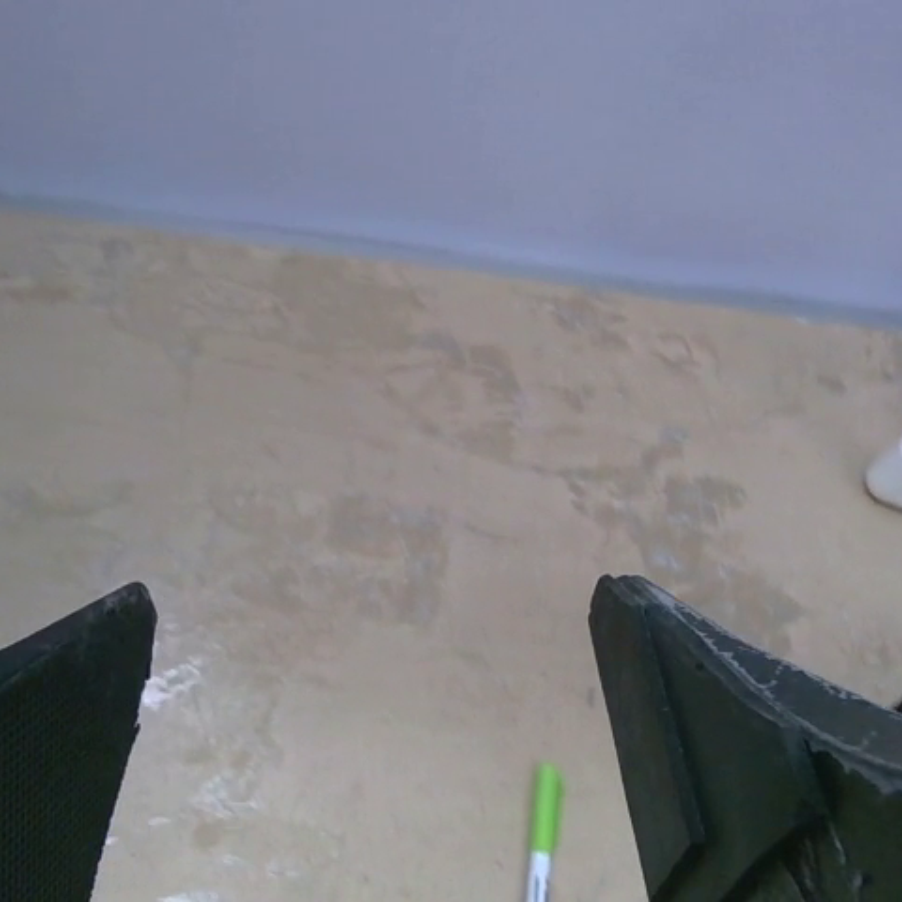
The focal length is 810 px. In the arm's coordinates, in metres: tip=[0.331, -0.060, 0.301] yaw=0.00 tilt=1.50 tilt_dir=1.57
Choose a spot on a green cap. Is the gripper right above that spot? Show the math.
Green cap: at (549, 784)
Spot straight below the gripper: (318, 882)
Error right in the picture ≈ 0.113 m
Error up in the picture ≈ 0.049 m
Picture right, in the arm's axes = (cos(yaw), sin(yaw)) = (cos(0.00), sin(0.00)) = (1.000, 0.000)
Picture up, in the arm's axes = (-sin(yaw), cos(yaw)) = (0.000, 1.000)
Move = error right × picture right + error up × picture up = 0.113 × (1.000, 0.000) + 0.049 × (0.000, 1.000) = (0.113, 0.049) m
Goal = tip + move = (0.331, -0.060) + (0.113, 0.049) = (0.444, -0.011) m
Distance to move = √(0.113² + 0.049²) = 0.123 m
Lined up (within 0.02 m)? 0.123 ≥ 0.02, so no
